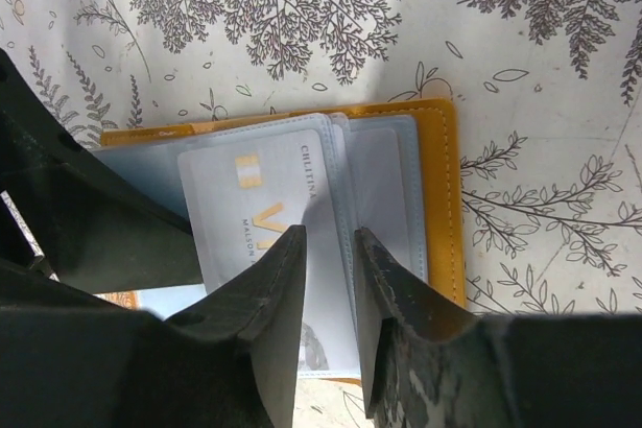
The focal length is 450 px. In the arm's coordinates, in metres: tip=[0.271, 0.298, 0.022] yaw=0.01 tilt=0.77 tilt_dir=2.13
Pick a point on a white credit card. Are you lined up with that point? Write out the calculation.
White credit card: pixel (254, 177)
Spot straight below the gripper: (331, 236)
Offset right in the picture: about -0.026 m
Offset up in the picture: about 0.018 m
Picture right, in the arm's axes = (cos(yaw), sin(yaw)) = (cos(0.01), sin(0.01)) = (1.000, 0.010)
Picture up, in the arm's axes = (-sin(yaw), cos(yaw)) = (-0.010, 1.000)
Move = offset right * picture right + offset up * picture up = -0.026 * (1.000, 0.010) + 0.018 * (-0.010, 1.000) = (-0.026, 0.018) m
New position = tip + move = (0.271, 0.298) + (-0.026, 0.018) = (0.245, 0.316) m
Length of the move = sqrt((-0.026)^2 + 0.018^2) = 0.032 m
Lined up (within 0.02 m)? 0.032 >= 0.02, so no
